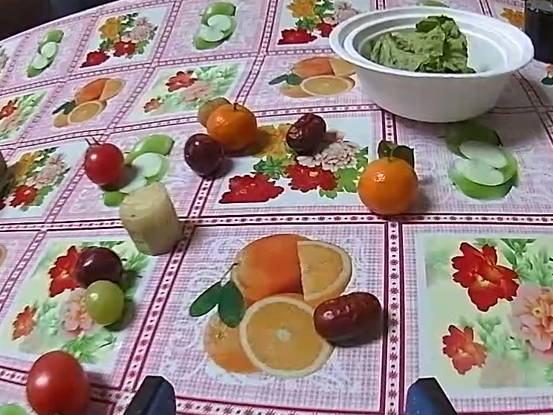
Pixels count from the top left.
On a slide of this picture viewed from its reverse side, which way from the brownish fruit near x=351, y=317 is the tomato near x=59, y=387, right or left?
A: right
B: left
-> A
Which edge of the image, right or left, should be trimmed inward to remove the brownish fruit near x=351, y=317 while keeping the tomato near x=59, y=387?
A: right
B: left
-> A
